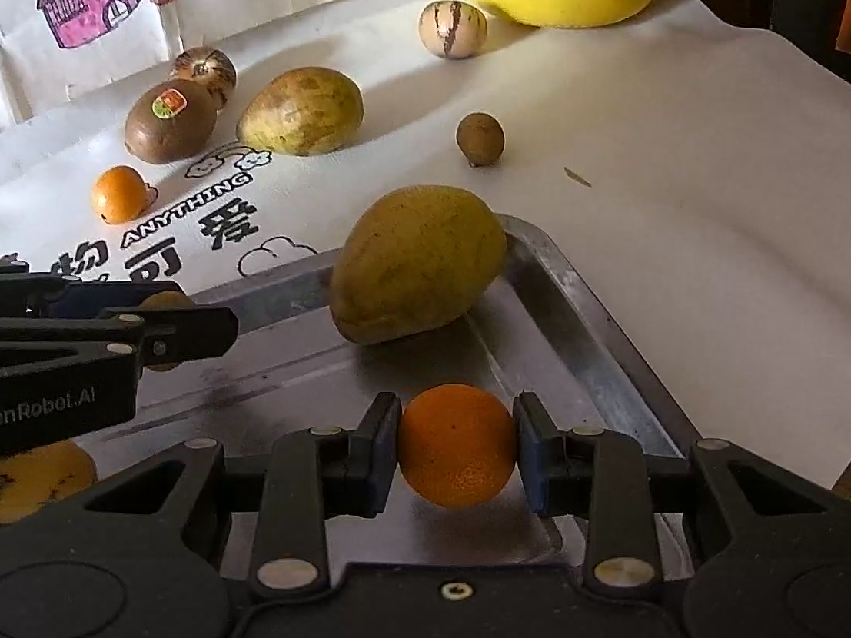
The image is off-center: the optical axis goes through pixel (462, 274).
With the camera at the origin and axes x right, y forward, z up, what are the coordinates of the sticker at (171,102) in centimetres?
(-17.8, 31.5, 10.4)
